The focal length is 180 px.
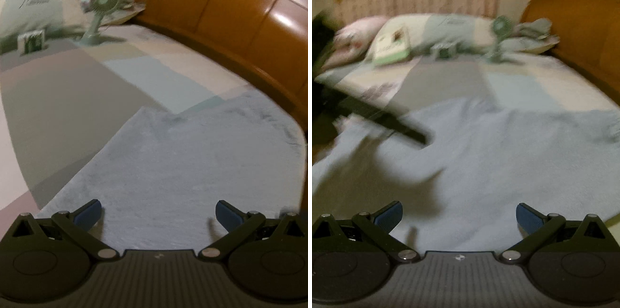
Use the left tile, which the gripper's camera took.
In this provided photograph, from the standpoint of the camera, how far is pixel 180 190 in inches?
7.43

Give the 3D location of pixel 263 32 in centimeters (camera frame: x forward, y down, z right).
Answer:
(45.2, -46.2, 40.4)

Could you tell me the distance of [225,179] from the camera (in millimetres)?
214

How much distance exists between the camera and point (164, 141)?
0.746ft

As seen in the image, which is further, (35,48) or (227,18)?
(227,18)

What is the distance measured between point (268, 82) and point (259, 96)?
0.968 feet

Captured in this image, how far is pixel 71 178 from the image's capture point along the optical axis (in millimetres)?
172

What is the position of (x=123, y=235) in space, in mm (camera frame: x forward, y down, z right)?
(142, 71, -28)

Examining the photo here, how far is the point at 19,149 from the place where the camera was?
175 mm

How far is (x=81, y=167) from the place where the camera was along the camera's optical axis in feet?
0.60

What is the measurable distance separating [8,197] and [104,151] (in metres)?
0.12

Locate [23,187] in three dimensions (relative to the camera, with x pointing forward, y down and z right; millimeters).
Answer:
(148, 34, -140)

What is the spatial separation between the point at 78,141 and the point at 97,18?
451mm

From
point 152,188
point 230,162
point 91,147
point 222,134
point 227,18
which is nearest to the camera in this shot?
point 152,188

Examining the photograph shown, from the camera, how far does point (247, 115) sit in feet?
1.00

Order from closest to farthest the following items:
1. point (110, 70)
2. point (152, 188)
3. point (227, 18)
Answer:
point (152, 188), point (110, 70), point (227, 18)

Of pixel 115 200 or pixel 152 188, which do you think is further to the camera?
pixel 152 188

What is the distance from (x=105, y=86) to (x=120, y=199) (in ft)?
0.72

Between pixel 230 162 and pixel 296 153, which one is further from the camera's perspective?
pixel 296 153

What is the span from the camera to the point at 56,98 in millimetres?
249

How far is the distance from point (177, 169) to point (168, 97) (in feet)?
0.55

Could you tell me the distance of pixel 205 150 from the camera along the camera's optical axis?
23.7 cm

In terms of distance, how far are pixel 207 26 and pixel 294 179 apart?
68.8cm
